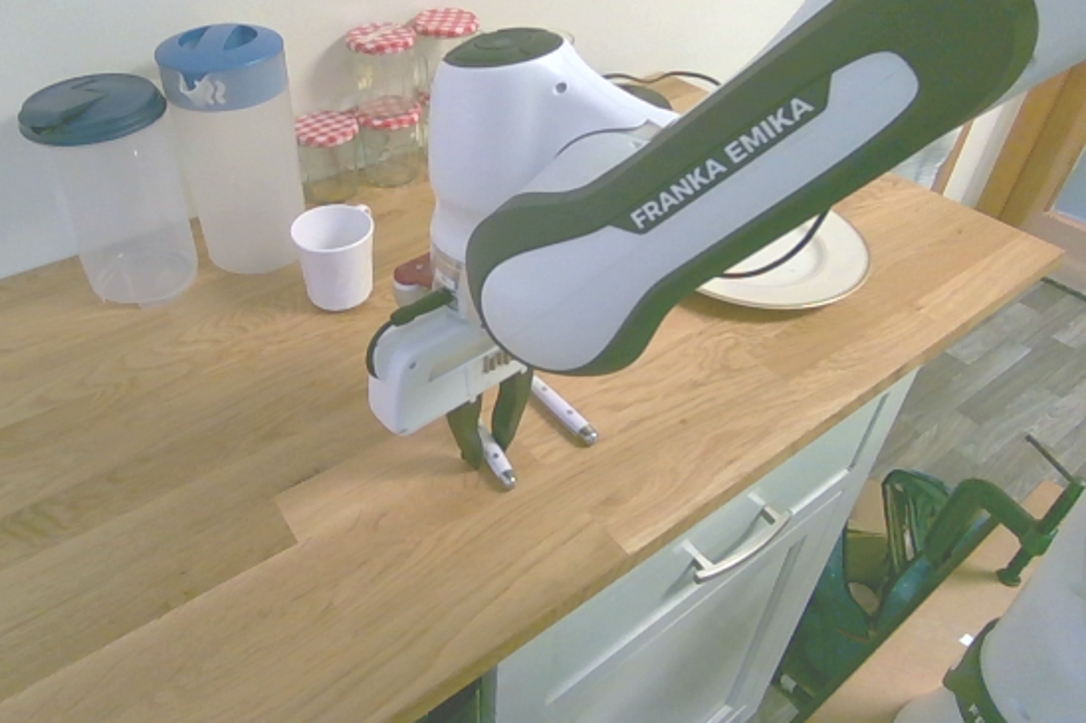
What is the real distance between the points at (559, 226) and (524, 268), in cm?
2.6
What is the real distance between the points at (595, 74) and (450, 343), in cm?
19.4
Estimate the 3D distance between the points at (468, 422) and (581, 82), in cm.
27.8
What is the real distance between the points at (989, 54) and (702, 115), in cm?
9.3
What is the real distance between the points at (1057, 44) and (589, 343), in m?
0.202
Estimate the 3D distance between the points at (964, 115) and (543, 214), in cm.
16.0
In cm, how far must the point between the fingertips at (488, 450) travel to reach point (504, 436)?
1.7
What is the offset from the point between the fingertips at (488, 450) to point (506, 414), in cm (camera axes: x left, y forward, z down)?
-1.4, -1.6, -3.3
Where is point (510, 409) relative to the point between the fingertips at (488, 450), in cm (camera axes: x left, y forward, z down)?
-1.6, -2.5, -3.9
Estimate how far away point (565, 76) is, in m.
0.417
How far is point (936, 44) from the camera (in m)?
0.255
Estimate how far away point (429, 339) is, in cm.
49.9
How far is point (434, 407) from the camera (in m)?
0.534
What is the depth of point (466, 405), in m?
0.570
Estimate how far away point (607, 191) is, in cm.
32.8
